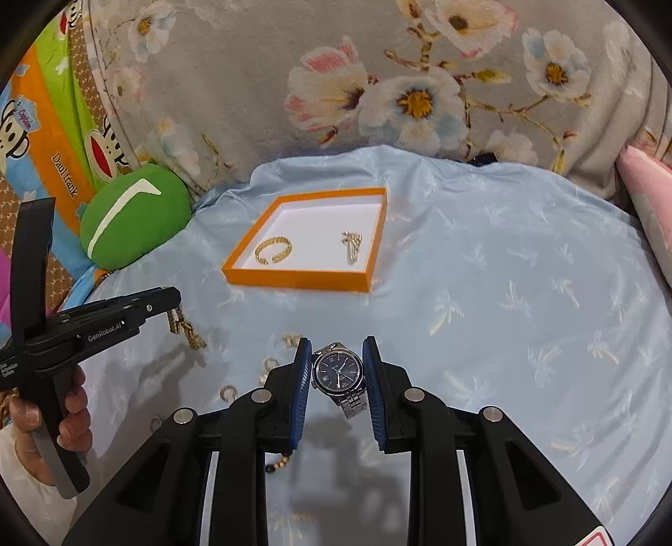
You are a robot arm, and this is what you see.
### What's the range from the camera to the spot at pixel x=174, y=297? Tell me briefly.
Looks like 0.191 m.

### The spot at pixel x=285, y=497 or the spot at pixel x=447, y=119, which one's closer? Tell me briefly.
The nearer one is the spot at pixel x=285, y=497.

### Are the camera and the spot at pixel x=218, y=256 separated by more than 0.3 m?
Yes

